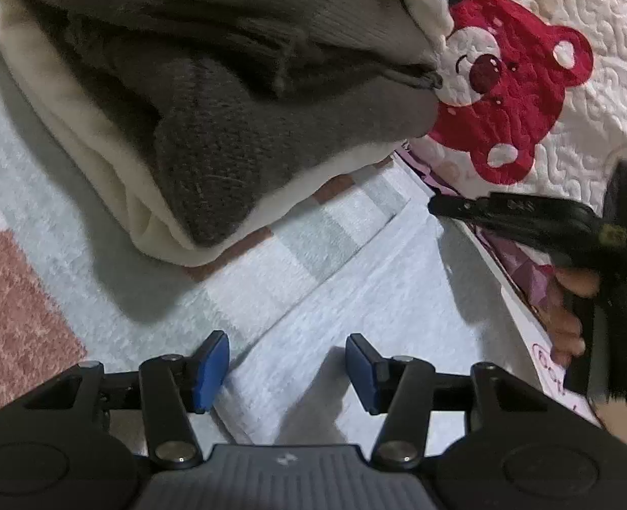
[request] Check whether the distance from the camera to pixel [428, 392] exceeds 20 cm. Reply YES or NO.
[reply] NO
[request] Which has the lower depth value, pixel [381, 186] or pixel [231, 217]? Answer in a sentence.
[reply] Pixel [231, 217] is closer.
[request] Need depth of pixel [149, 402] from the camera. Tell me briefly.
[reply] About 7.4 cm.
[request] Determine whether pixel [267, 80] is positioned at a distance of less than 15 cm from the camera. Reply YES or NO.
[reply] YES
